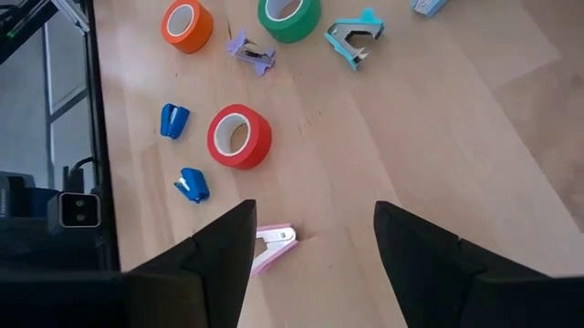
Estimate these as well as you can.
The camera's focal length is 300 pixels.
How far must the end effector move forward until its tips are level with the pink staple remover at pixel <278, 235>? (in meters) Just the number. 0.124
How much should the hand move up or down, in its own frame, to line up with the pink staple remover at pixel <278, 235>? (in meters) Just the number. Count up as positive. -0.095
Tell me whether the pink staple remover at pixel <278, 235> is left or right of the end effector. left
